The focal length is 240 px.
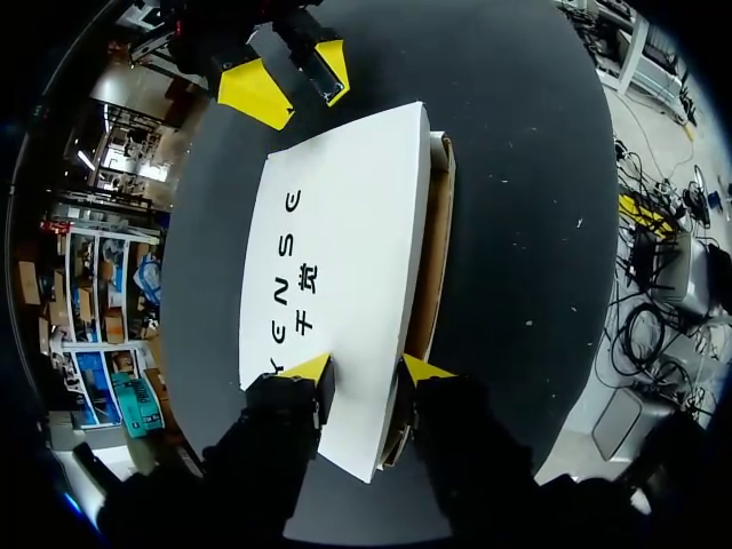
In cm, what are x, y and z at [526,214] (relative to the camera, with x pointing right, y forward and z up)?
(9.5, 12.0, 3.3)

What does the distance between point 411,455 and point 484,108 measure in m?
0.26

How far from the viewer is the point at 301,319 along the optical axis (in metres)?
0.12

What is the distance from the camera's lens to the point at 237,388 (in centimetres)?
23.6

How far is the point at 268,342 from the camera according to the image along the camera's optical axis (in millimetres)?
139

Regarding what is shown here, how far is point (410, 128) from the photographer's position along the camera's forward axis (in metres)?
0.09

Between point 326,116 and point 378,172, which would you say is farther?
point 326,116

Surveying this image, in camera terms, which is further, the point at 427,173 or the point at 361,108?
the point at 361,108

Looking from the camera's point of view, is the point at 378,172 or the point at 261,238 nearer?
the point at 378,172

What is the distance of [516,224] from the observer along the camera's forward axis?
0.403ft

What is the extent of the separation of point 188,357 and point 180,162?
385.4 centimetres

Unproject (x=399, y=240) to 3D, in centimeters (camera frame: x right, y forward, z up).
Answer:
(1.2, 9.3, 1.1)

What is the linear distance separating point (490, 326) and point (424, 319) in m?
0.05

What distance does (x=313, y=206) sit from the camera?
4.79 inches

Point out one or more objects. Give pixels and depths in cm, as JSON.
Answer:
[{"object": "brown cardboard inner wall", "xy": [431, 251], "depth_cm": 12.4}, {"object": "white printed box", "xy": [343, 251], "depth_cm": 10.8}]

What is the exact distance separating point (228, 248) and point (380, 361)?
237 mm

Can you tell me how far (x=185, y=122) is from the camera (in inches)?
115.96

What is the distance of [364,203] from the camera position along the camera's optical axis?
10.3 centimetres
